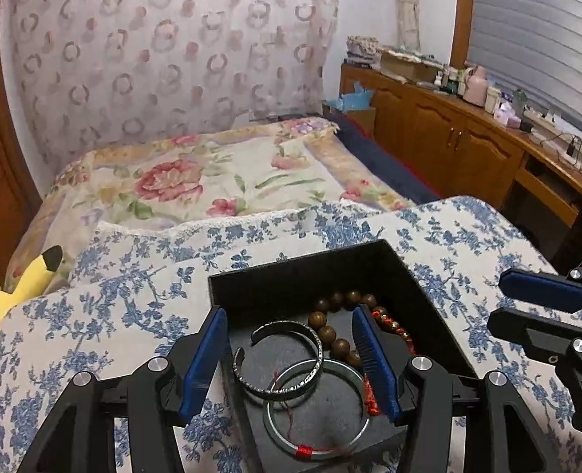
Tell me how far into the scene the spot at (361, 463) sits, measured from the camera. about 0.12 m
How much farther off is the spot at (426, 46) than the spot at (239, 139)? about 0.33 m
Tell me if the spot at (508, 286) is beyond 0.2 m from the camera. nope
From the camera's point of view, is the spot at (132, 99) or the spot at (331, 75) farther away? the spot at (331, 75)
What's the as-the-crow-flies distance from the spot at (132, 99) to the spot at (239, 139)? about 1.01 m
